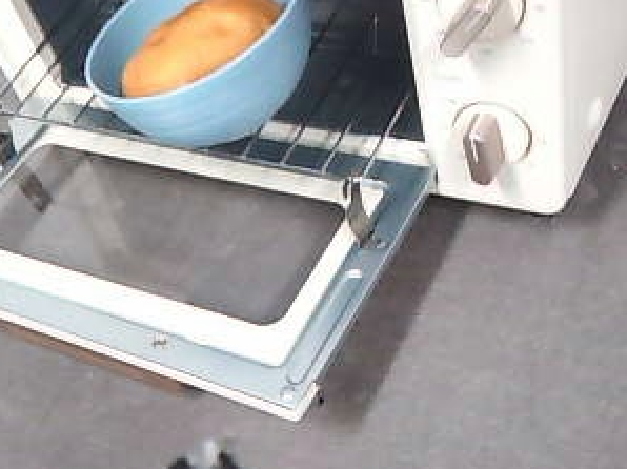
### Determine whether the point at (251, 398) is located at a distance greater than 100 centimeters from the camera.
No.

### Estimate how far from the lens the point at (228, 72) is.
43.6 centimeters.

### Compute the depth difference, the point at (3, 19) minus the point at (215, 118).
11.2 centimeters.

